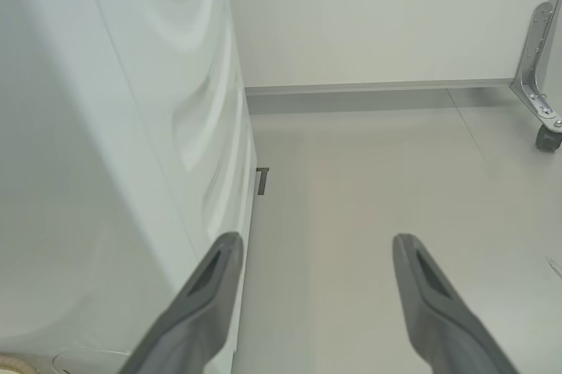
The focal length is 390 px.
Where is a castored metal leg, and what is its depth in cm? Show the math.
Pixel: (555, 128)
Opposite edges: (529, 26), (546, 150)
Size in pixels = sqrt((546 - 529)**2 + (150 - 26)**2) = 125 px
Physical size ~ 24.4 cm
Distance from the camera = focal length * physical size / size in pixels = 390 * 24.4 / 125 = 76.1 cm
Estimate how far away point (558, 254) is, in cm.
55.0
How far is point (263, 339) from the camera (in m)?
0.479
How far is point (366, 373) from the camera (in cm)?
44.2
